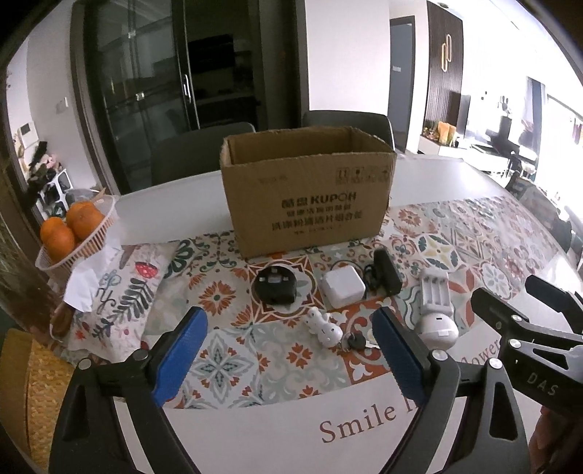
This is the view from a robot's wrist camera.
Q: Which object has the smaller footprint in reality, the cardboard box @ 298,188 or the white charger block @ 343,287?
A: the white charger block
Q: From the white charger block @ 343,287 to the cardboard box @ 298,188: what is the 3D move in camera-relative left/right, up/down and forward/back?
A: left by 5.3cm, up by 12.0cm, forward by 0.6cm
